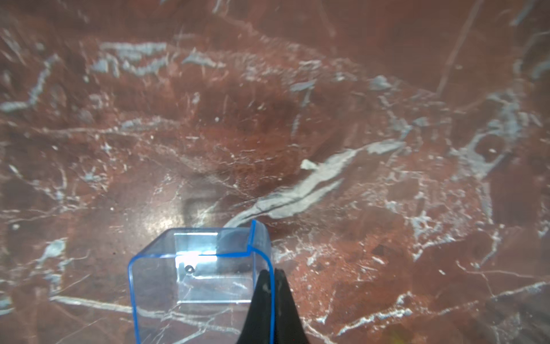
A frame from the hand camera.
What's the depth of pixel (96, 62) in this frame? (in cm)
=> Around 9.0 centimetres
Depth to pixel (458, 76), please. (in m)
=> Around 0.105 metres
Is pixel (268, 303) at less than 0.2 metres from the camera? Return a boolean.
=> True
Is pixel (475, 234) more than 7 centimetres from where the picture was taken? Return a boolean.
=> True
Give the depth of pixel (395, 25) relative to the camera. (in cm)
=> Around 9.7 centimetres
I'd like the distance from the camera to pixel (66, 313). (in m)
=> Around 0.120 metres
